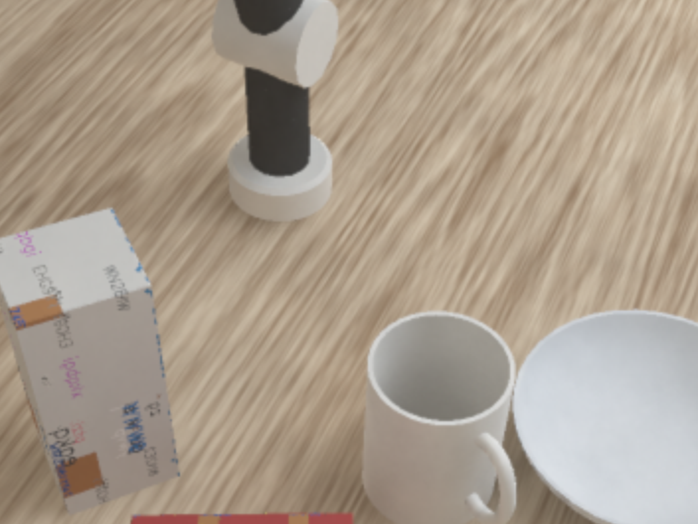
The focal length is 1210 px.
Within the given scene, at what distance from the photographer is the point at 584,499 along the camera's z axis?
77.9 cm

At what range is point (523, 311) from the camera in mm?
912

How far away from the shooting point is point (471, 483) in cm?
74.4

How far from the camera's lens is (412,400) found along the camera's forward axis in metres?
0.811

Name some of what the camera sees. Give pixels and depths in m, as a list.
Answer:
- mug (428, 453): 0.713 m

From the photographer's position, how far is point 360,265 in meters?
0.942

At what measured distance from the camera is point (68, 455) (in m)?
0.737

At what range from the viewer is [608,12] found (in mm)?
1196
